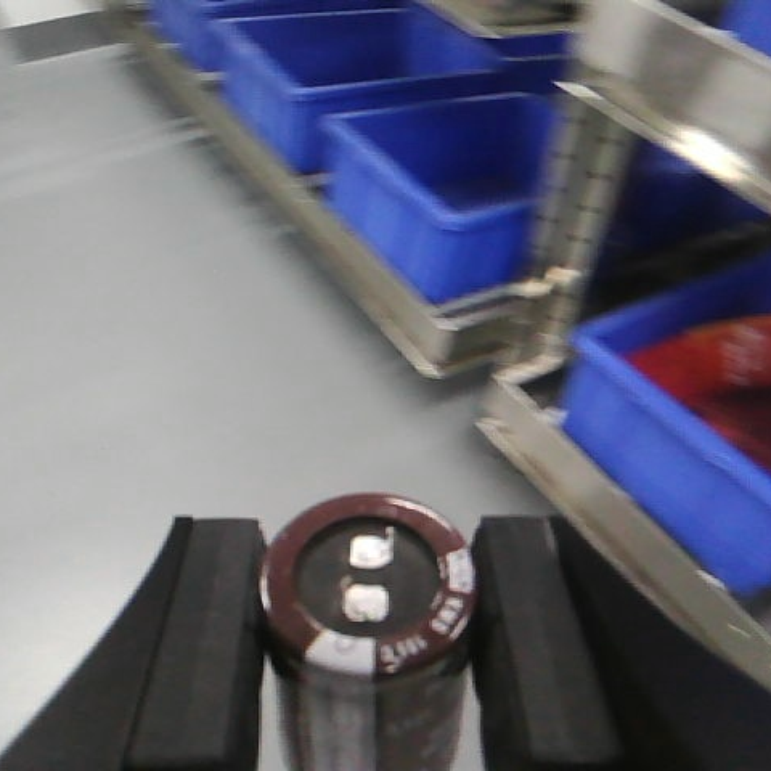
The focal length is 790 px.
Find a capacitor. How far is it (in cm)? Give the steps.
Pixel: (368, 604)
Endpoints: (270, 632), (465, 632)
Size in pixels = 465 - 270 = 195 px
Actual size ≈ 2.7 cm
Distance = focal length * actual size / size in pixels = 790 * 2.7 / 195 = 10.9 cm
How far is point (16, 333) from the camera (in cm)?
162.9
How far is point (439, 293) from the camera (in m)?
1.196
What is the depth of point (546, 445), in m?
1.077
